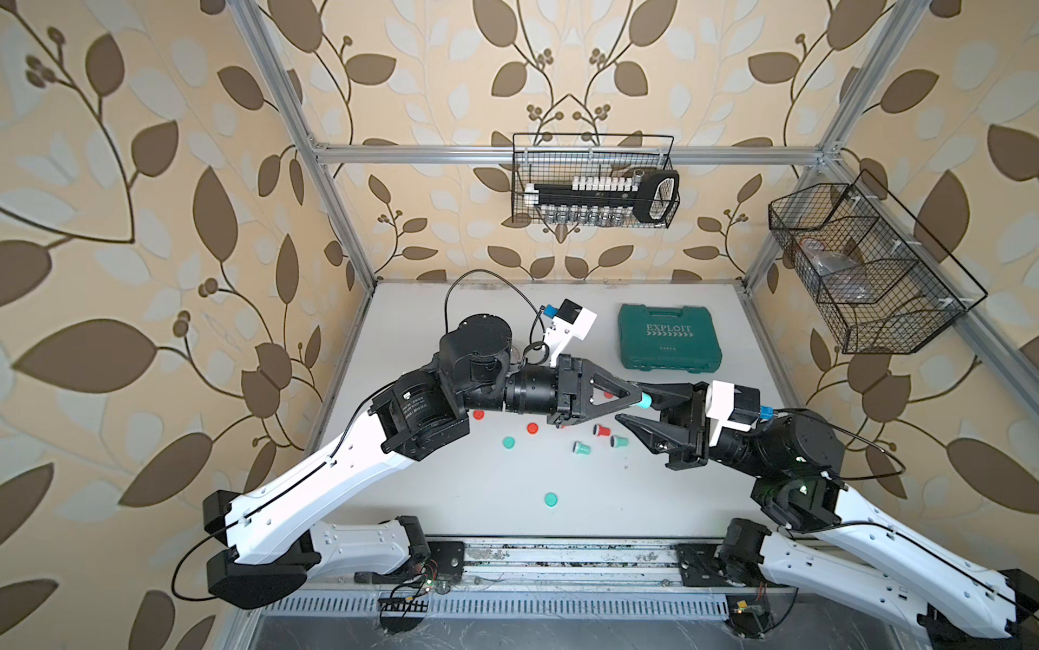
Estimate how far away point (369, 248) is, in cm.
117.4
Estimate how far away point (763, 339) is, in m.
1.120
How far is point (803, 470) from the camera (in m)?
0.443
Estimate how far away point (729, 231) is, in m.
1.118
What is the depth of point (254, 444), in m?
0.778
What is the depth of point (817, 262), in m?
0.739
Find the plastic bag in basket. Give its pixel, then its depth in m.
(842, 275), 0.707 m
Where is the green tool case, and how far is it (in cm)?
(685, 338), 103.8 cm
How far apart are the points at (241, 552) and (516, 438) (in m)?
0.593
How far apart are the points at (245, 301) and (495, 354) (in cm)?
63.4
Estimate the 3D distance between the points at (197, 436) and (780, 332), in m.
1.374
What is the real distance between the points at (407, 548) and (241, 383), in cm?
43.7
